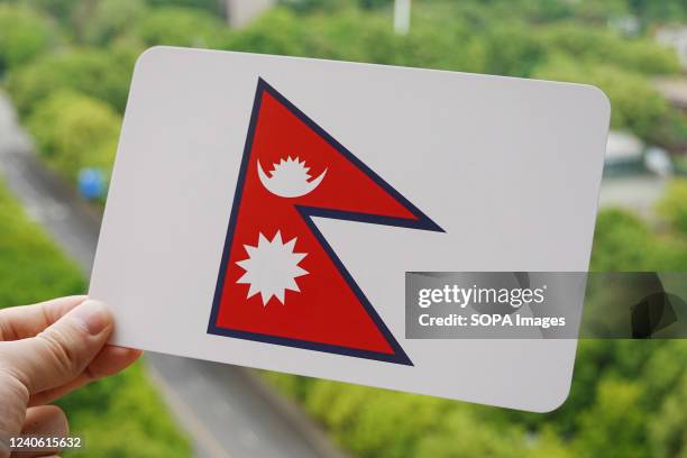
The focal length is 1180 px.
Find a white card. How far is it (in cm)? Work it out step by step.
Location: (341, 213)
Opposite edges: (108, 209), (593, 218)
Size in pixels = sqrt((593 - 108)^2 + (218 - 209)^2) = 485 px
True size: about 21.0 cm
Distance from the camera = focal length * true size / size in pixels = 1180 * 21.0 / 485 = 51.1 cm
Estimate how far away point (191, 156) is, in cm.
52.5
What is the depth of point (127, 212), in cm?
52.6
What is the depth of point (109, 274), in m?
0.524
